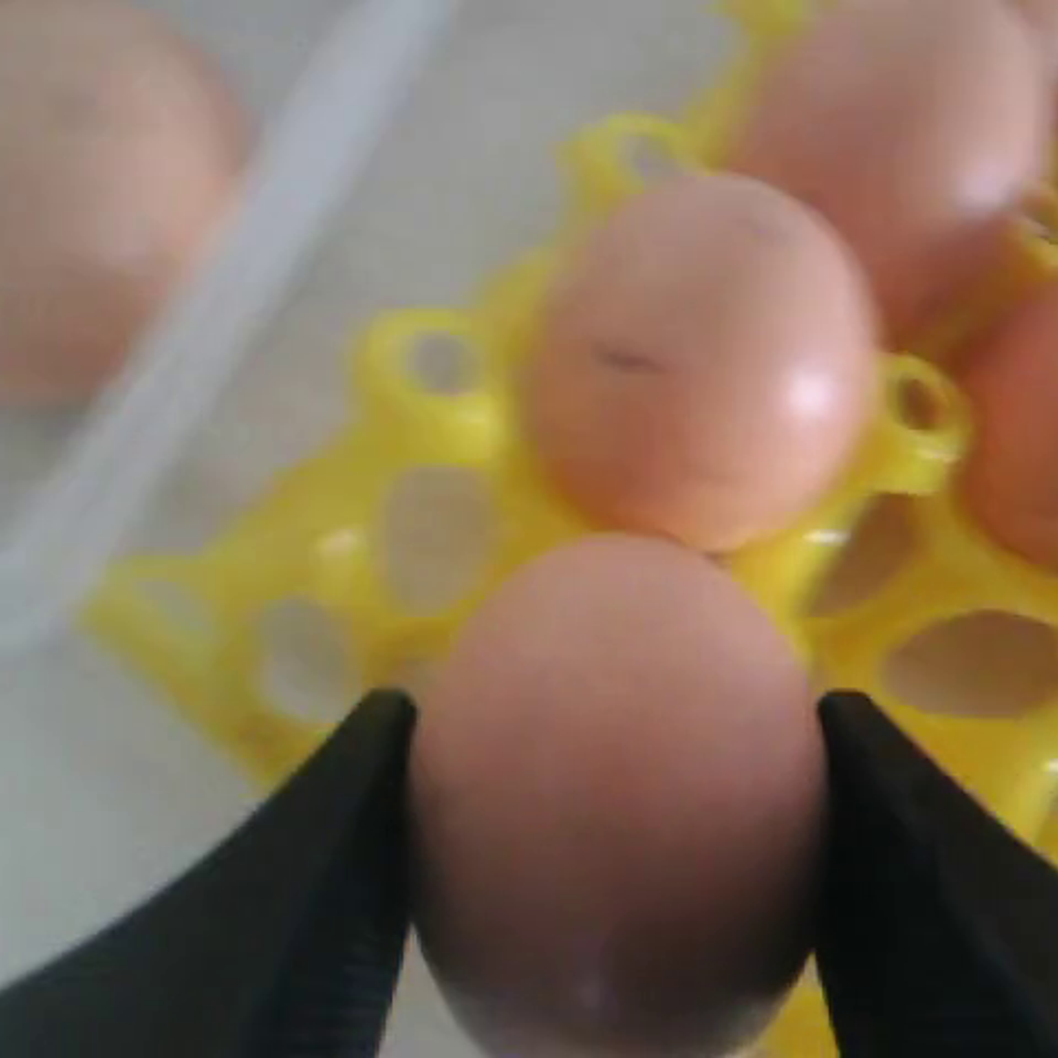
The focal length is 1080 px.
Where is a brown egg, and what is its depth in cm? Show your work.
Location: (618, 765)
Endpoints: (413, 796), (823, 796)
Size in the image = 823 - 413 = 410 px
Actual size ≈ 3.8 cm
Depth = focal length × actual size / size in the image = 1080 × 3.8 / 410 = 10.0 cm
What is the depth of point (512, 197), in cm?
19.3
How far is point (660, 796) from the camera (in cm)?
9.4
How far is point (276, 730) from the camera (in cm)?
14.9
